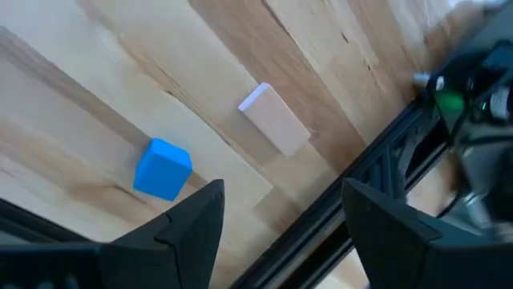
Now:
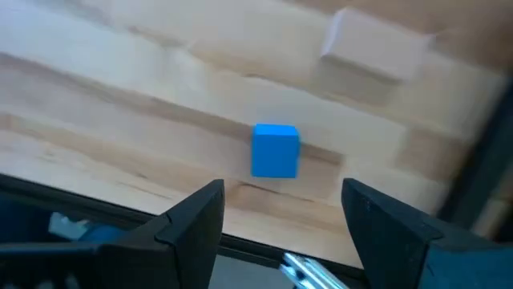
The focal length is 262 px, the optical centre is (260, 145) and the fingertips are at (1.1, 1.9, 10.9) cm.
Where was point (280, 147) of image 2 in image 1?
[172, 172]
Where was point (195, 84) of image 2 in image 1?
[110, 75]
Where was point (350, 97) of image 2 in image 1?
[244, 148]
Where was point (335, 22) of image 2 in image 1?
[259, 89]
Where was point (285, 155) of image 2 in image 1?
[172, 179]
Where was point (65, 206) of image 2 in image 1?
out of view
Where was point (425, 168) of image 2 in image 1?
[270, 220]
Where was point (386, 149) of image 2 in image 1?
[252, 197]
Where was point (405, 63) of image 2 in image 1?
[290, 144]
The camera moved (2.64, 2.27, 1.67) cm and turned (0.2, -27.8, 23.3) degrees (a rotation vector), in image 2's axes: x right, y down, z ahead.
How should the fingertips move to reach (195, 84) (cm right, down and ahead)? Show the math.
Same point in image 1: (110, 75)
Lens distortion: small
With the camera's turn undone = (110, 75) rotated by (-0.2, 27.8, -23.3) degrees = (236, 118)
Parallax in x = 236 - 195 = 41 px
Pixels from centre = 236 - 260 = -24 px
Depth = (focal length × move right - pixels from centre × move ahead) / parallax = (262 × 2.64 - (-24) × 1.67) / 41 = (691.68 - (-40.08)) / 41 = 731.76 / 41 = 17.8 cm
Right of the camera = (x - centre x) × depth / focal length = (195 - 260) × 17.8 / 262 = -4.4 cm
Down from the camera = (y - centre y) × depth / focal length = (84 - 145) × 17.8 / 262 = -4.1 cm
Offset = (right, down, depth) - fingertips = (-4.4, -4.1, 17.8) - (1.1, 1.9, 10.9) = (-5.5, -6.0, 6.9) cm
Would closing now pinch that exact spot? no
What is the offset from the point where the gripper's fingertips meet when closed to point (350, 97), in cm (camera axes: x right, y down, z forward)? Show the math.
Same point in image 1: (244, 148)
Lens distortion: small
With the camera's turn undone = (244, 148) rotated by (-0.2, 27.8, -23.3) degrees = (377, 128)
Parallax in y = 128 - 97 = 31 px
Pixels from centre = 128 - 145 = -17 px
Depth = (focal length × move down - pixels from centre × move ahead) / parallax = (262 × 2.27 - (-17) × 1.67) / 31 = (594.74 - (-28.39)) / 31 = 623.13 / 31 = 20.1 cm
Right of the camera = (x - centre x) × depth / focal length = (350 - 260) × 20.1 / 262 = 6.9 cm
Down from the camera = (y - centre y) × depth / focal length = (97 - 145) × 20.1 / 262 = -3.7 cm
Offset = (right, down, depth) - fingertips = (6.9, -3.7, 20.1) - (1.1, 1.9, 10.9) = (5.8, -5.6, 9.2) cm
Would closing now pinch that exact spot? no
